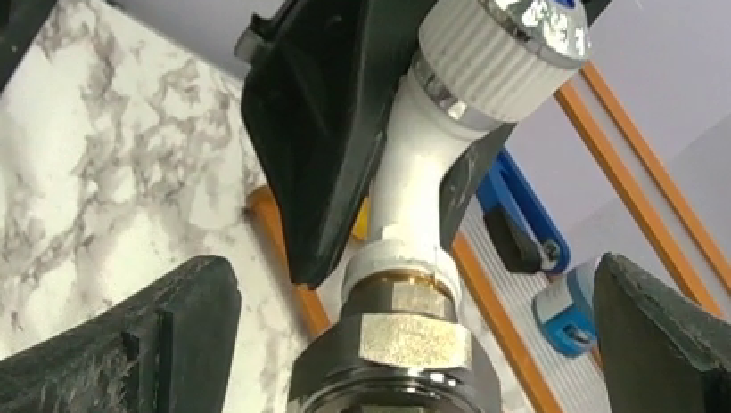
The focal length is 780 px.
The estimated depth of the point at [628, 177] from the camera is 575 mm.
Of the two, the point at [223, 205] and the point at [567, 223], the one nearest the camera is the point at [223, 205].
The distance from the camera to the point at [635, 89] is 912 mm.
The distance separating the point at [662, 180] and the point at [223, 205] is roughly 387 mm.
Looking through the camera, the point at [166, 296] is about 123 mm away.
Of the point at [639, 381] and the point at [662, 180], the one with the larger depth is the point at [662, 180].
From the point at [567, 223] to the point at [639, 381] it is 1003 mm.
